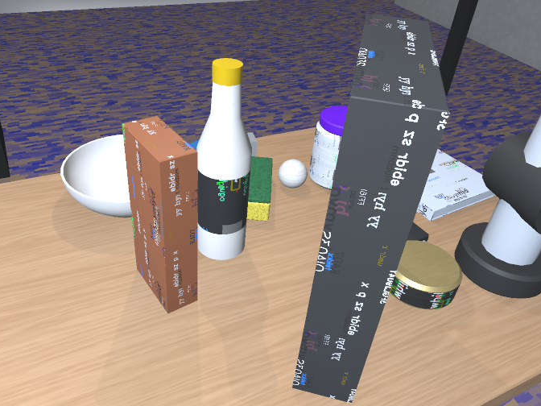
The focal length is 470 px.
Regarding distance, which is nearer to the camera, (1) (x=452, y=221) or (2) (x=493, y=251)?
(2) (x=493, y=251)

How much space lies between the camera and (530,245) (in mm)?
541

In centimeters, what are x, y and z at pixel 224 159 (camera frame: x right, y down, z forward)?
(-4.8, -4.5, 48.8)

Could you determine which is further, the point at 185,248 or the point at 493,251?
the point at 493,251

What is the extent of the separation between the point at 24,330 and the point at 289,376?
265mm

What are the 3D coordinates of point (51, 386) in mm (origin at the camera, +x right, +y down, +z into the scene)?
(-197, 164, 416)

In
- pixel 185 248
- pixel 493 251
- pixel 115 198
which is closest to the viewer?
pixel 185 248

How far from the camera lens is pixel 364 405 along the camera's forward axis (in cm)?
43.3

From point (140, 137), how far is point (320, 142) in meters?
0.327

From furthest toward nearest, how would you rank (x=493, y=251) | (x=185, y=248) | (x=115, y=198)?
(x=115, y=198) → (x=493, y=251) → (x=185, y=248)

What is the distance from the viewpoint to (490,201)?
72.8cm

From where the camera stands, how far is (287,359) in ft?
1.523

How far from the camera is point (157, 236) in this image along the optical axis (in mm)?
447

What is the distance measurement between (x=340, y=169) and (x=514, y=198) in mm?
306

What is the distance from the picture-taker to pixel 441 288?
51.7cm

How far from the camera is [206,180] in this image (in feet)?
1.667

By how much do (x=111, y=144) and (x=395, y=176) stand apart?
50.2 centimetres

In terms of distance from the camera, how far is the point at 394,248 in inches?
12.83

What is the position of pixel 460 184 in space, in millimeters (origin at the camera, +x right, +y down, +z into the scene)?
(286, -27, 727)

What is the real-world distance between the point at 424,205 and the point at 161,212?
405 mm

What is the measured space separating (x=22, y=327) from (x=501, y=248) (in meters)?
0.527

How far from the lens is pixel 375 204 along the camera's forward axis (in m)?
0.309

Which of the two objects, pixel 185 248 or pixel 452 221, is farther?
pixel 452 221
